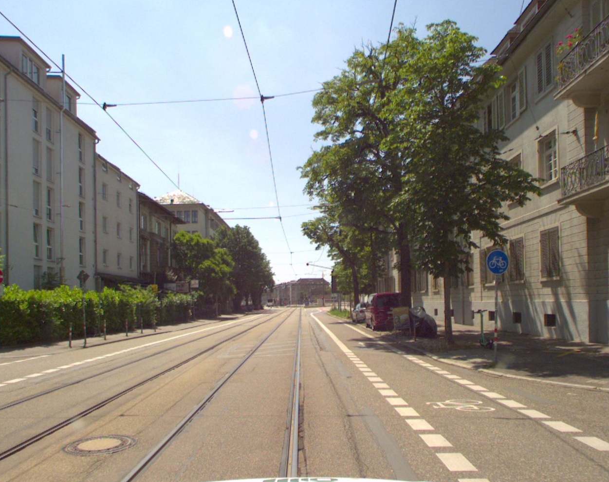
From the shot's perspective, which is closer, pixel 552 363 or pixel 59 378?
pixel 59 378

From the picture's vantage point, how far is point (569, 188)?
1600 cm

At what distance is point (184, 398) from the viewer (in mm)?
7337

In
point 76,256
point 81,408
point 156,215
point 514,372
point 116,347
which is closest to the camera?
point 81,408

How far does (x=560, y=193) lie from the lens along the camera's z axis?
16.6 meters

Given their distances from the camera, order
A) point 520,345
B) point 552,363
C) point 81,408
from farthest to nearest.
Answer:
1. point 520,345
2. point 552,363
3. point 81,408

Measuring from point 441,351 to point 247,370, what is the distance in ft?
22.4

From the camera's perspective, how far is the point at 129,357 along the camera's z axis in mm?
13798

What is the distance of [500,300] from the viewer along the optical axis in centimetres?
2112

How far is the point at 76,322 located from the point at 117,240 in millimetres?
22528

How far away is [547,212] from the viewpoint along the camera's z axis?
56.7 feet

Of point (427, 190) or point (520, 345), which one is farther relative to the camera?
point (427, 190)

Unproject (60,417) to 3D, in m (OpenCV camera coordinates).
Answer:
(-3.36, 2.39, 6.15)

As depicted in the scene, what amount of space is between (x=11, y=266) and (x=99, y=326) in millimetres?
7261

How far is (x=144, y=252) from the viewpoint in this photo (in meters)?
52.3

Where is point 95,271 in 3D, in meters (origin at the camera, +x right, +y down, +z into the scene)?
(-17.29, 2.61, 38.43)

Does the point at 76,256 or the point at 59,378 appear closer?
the point at 59,378

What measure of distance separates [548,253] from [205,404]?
14900mm

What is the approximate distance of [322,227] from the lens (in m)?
37.4

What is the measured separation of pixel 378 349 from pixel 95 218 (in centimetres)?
3105

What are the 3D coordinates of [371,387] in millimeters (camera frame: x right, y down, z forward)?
(1173, 2585, 8162)

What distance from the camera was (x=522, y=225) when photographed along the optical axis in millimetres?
19257

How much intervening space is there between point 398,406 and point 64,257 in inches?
1293
